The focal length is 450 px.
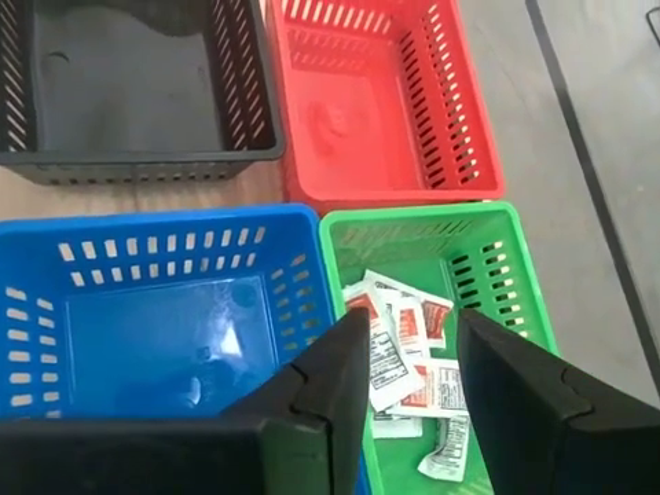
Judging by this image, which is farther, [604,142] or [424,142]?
[604,142]

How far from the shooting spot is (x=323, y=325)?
0.603 feet

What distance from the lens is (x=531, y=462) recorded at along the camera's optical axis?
2.57 inches

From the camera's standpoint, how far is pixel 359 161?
0.892 feet

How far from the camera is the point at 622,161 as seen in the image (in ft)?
5.666

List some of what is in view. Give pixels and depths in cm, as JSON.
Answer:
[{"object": "green bin", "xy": [481, 255], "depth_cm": 24.6}]

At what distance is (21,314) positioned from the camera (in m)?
0.160

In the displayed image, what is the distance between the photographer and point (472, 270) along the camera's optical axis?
0.828 ft

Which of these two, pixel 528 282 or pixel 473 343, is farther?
pixel 528 282

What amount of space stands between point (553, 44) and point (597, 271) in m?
0.982

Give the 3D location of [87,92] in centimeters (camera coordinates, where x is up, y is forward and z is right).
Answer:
(7.5, 22.8, -11.8)

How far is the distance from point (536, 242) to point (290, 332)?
141.8 cm

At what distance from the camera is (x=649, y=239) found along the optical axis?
64.64 inches

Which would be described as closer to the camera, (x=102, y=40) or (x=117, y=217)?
(x=117, y=217)

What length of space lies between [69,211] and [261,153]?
9.4 centimetres

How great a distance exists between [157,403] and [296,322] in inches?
2.68

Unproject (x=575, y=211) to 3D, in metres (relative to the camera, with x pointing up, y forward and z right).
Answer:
(0.132, 1.545, 0.892)

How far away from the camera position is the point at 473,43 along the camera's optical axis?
1621mm
